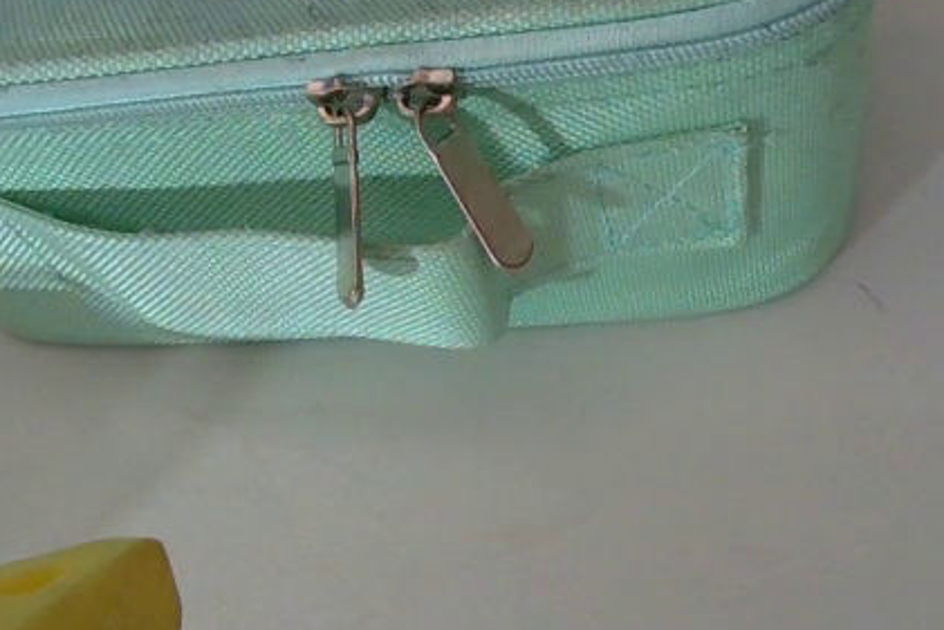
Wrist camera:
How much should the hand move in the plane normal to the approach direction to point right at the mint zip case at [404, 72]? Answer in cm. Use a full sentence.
To center the mint zip case at [404, 72] on the tool axis, the gripper moves 3.7 cm to the left and 3.4 cm up.
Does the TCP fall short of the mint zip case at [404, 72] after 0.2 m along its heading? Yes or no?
no
